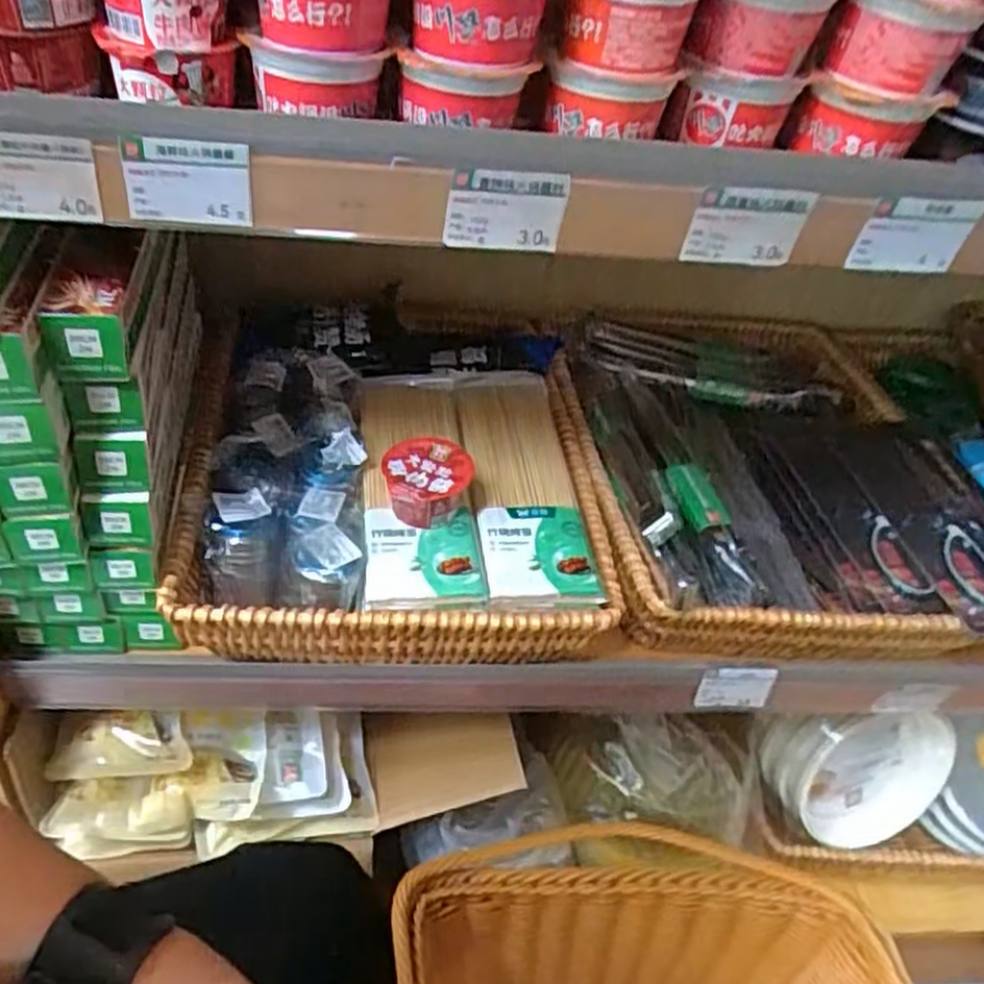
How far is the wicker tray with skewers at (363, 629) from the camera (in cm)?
68.6
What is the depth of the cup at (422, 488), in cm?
59.8
